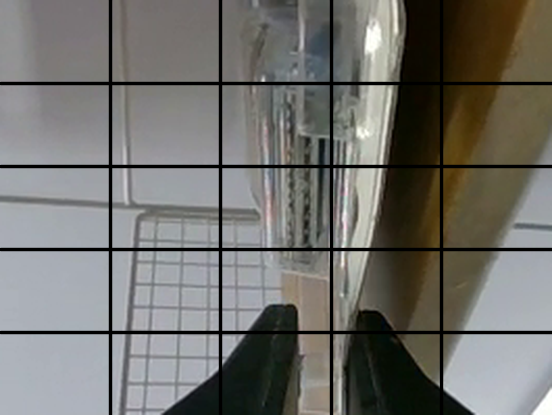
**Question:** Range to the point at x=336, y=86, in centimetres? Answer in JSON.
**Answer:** {"answer_cm": 11.9}

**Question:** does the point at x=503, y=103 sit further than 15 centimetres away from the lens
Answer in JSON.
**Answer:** {"answer": false}

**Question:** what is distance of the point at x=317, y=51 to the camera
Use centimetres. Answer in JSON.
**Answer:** {"answer_cm": 11.9}

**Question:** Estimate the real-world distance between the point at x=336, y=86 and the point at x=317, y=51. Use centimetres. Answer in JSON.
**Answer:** {"answer_cm": 0.6}

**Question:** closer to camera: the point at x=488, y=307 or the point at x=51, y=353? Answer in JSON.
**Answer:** {"answer": "point at x=51, y=353"}

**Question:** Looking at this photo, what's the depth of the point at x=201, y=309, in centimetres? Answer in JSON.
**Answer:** {"answer_cm": 37.9}

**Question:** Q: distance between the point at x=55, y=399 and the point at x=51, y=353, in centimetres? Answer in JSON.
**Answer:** {"answer_cm": 2.2}

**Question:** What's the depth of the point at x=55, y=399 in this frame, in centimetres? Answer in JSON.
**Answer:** {"answer_cm": 34.4}

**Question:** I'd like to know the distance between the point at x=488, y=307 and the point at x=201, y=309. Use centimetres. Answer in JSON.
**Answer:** {"answer_cm": 24.0}

